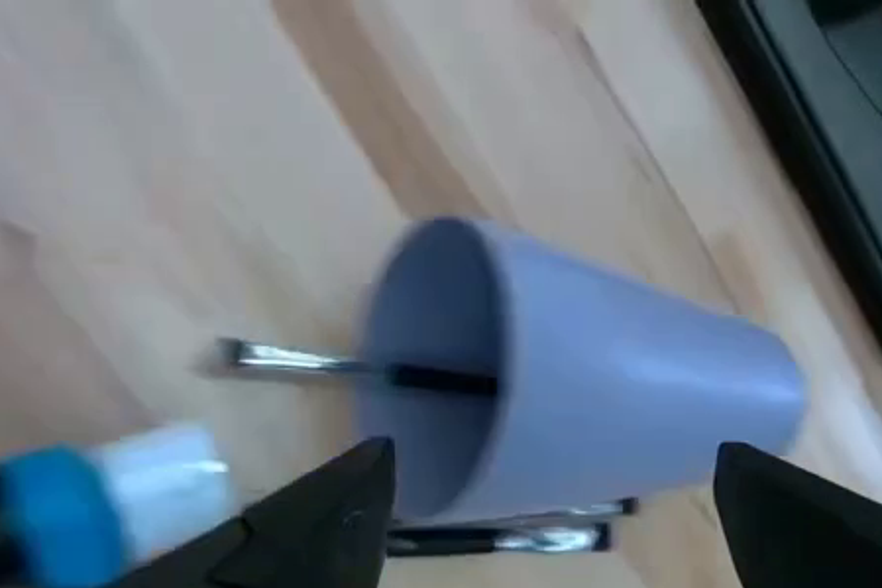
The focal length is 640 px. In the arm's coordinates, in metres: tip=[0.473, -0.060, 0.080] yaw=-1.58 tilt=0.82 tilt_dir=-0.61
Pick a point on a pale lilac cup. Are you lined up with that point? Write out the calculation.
Pale lilac cup: pixel (643, 376)
Going straight down, the gripper lands at: (480, 479)
Error right in the image ≈ 0.041 m
Error up in the image ≈ 0.025 m
Image right, in the arm's axes = (cos(yaw), sin(yaw)) = (cos(-1.58), sin(-1.58)) = (-0.009, -1.000)
Image up, in the arm's axes = (-sin(yaw), cos(yaw)) = (1.000, -0.009)
Move = error right × image right + error up × image up = 0.041 × (-0.009, -1.000) + 0.025 × (1.000, -0.009) = (0.025, -0.041) m
Goal = tip + move = (0.473, -0.060) + (0.025, -0.041) = (0.498, -0.101) m
Distance to move = √(0.025² + (-0.041)²) = 0.048 m
Lined up (within 0.02 m)? 0.048 ≥ 0.02, so no
